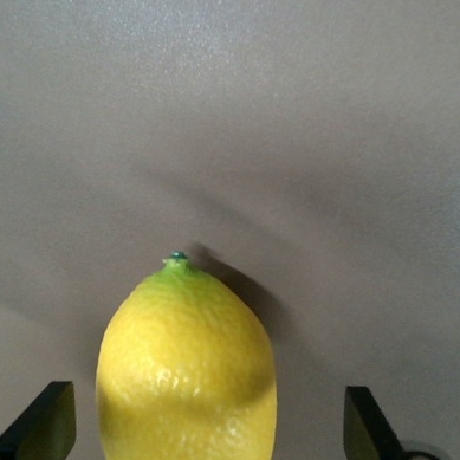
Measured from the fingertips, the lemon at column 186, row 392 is 37 mm away.
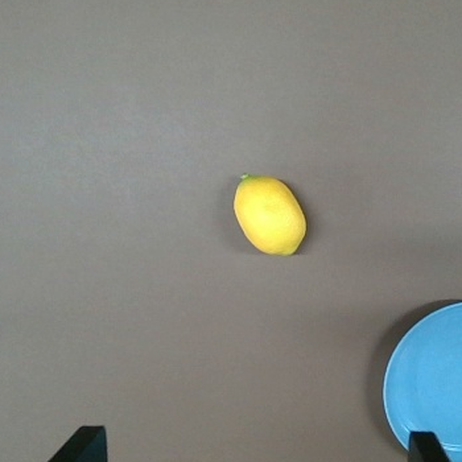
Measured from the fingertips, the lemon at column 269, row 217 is 349 mm away.
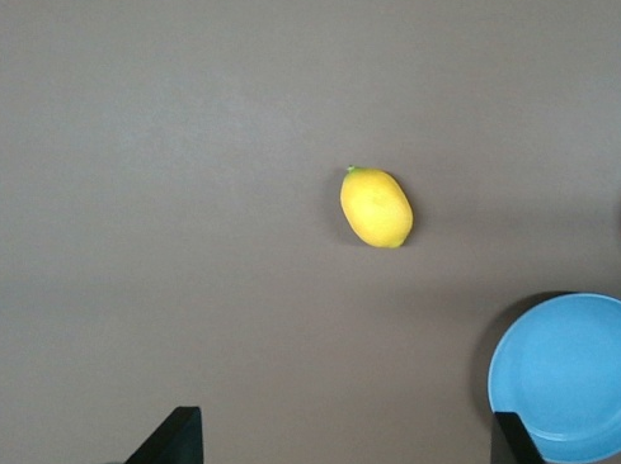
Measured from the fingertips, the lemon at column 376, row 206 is 326 mm away.
